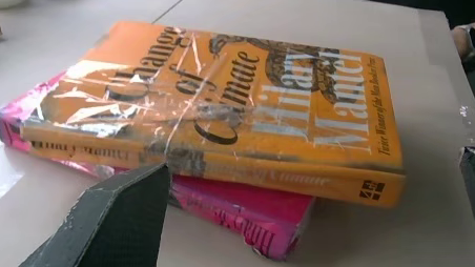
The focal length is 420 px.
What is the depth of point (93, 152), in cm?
23.9
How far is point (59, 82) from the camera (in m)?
0.271
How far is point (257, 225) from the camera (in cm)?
22.6
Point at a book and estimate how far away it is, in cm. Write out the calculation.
Position in the image: (285, 117)
Edge pixels: (57, 83), (398, 133)
Size in the image = √((398 − 57)² + (133 − 83)²) = 345 px
Actual size ≈ 21.9 cm
Depth = focal length × actual size / size in the image = 420 × 21.9 / 345 = 26.7 cm
